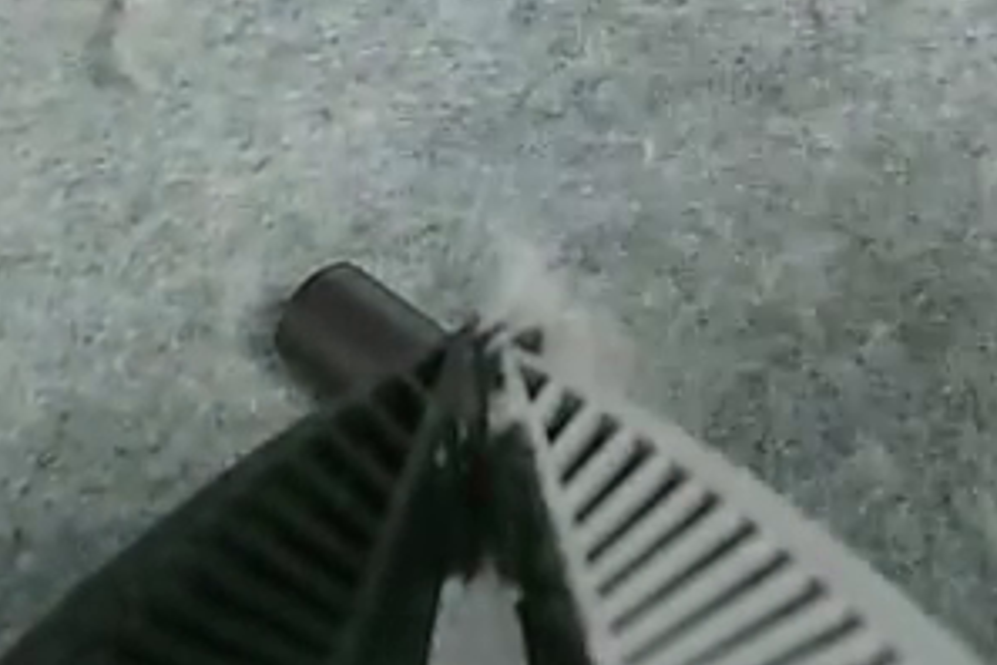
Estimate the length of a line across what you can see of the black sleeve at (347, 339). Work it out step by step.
Real span: about 1.9 cm
Endpoints: (302, 386), (394, 293)
Span in pixels = sqrt((394 - 302)^2 + (386 - 293)^2) = 131 px
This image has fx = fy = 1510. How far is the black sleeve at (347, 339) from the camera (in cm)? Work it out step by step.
Depth = focal length * real span / span in pixels = 1510 * 1.9 / 131 = 21.9 cm
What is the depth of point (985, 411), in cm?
21.6
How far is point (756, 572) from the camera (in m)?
0.096
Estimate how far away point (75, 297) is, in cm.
23.7
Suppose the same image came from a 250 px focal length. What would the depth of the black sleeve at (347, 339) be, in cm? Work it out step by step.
Depth = focal length * real span / span in pixels = 250 * 1.9 / 131 = 3.6 cm
